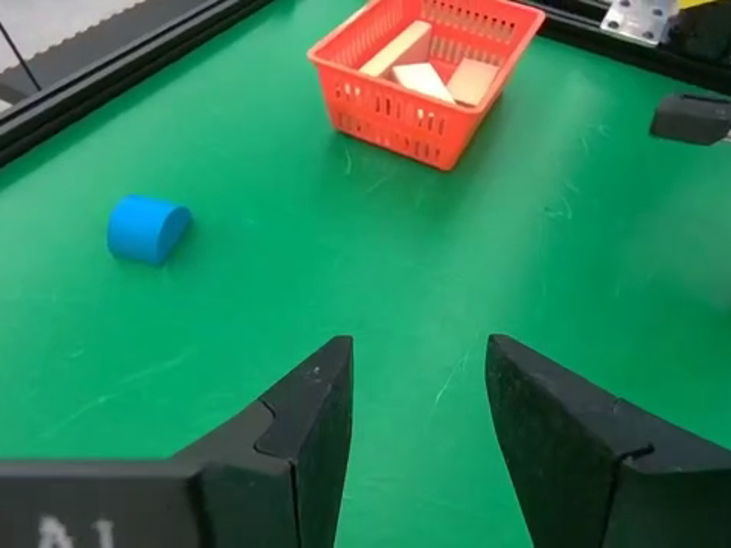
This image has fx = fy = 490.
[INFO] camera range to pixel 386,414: 9 in.
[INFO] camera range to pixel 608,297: 11 in.
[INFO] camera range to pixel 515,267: 11 in.
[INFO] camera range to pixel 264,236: 11 in.
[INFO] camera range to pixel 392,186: 12 in.
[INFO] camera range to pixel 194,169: 12 in.
